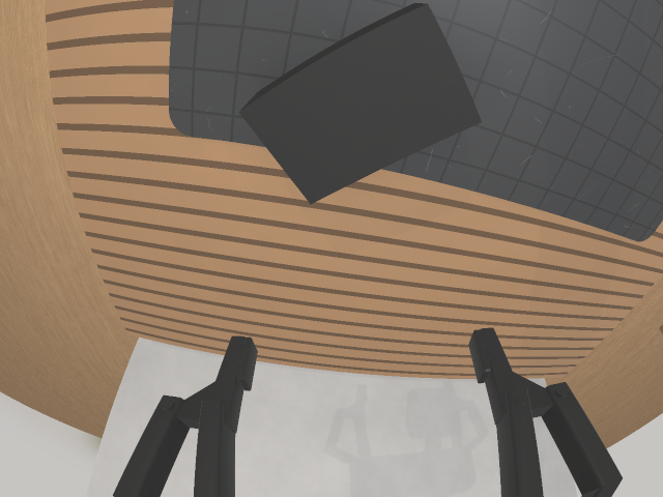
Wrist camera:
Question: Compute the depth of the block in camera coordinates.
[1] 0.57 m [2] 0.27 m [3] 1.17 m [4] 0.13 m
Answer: [4] 0.13 m

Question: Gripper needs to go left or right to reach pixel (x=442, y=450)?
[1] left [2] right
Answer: [2] right

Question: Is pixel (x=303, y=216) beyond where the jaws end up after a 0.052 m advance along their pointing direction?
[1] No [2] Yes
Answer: [2] Yes

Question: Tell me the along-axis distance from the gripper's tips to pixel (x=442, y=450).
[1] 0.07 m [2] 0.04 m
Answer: [2] 0.04 m

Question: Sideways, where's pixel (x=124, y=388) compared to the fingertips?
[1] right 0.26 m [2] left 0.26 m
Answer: [2] left 0.26 m

